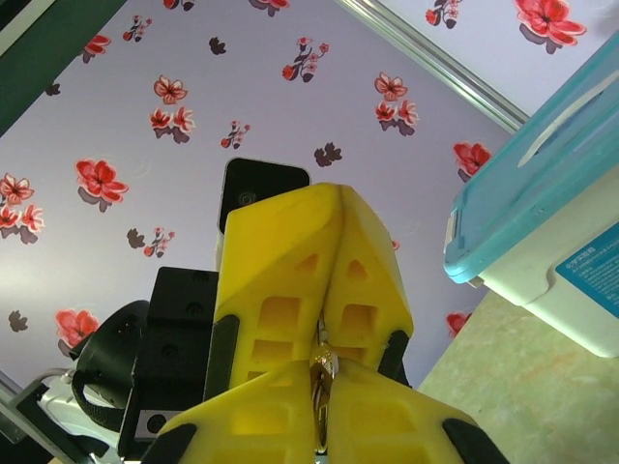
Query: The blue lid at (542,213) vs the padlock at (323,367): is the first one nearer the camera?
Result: No
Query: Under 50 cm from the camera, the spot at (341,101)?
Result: No
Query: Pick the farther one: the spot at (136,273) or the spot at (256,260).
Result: The spot at (136,273)
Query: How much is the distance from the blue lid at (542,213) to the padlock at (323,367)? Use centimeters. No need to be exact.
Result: 28 cm
